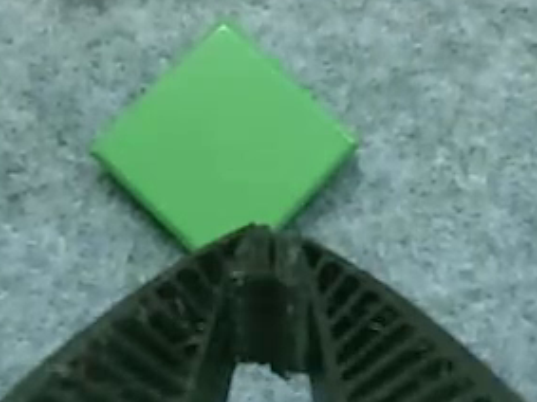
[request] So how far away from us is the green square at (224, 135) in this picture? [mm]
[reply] 157 mm
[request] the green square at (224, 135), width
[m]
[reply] 0.035 m
